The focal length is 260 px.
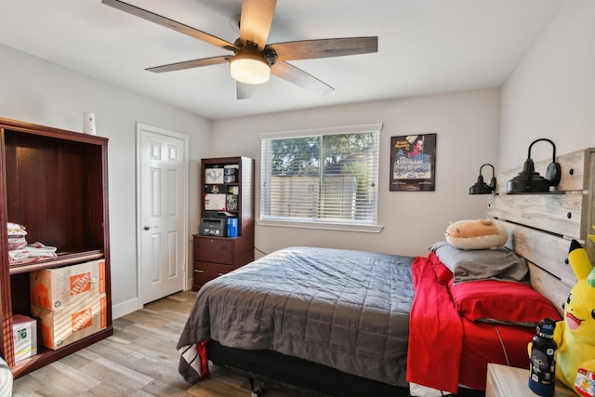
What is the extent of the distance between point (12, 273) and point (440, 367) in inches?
112

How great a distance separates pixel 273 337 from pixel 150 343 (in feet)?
4.78

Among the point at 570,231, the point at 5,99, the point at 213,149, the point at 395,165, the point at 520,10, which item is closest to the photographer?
the point at 570,231

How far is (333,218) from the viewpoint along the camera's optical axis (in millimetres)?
3459

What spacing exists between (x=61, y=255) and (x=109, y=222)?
19.1 inches

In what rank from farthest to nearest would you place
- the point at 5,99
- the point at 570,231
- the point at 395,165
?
the point at 395,165 > the point at 5,99 > the point at 570,231

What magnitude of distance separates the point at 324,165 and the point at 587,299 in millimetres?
2774

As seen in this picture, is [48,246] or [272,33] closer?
[272,33]

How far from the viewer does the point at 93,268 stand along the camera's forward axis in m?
2.35

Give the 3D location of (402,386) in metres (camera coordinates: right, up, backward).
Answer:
(0.55, -0.99, -1.38)

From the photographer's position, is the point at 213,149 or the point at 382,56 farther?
the point at 213,149

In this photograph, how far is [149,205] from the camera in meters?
3.18

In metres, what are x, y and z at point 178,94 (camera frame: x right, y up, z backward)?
(-1.38, 1.20, -3.03)

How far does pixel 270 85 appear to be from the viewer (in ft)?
8.93

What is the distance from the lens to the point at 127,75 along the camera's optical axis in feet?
8.37

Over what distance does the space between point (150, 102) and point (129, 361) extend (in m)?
2.71

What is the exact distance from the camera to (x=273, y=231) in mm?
3760

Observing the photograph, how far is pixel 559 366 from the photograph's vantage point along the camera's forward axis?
1.00 metres

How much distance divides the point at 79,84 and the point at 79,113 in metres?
0.28

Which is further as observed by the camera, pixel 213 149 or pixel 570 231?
pixel 213 149

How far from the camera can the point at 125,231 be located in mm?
2938

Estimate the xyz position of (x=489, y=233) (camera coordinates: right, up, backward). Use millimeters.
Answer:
(1374, -253, -1880)

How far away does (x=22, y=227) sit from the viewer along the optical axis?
2.08 meters
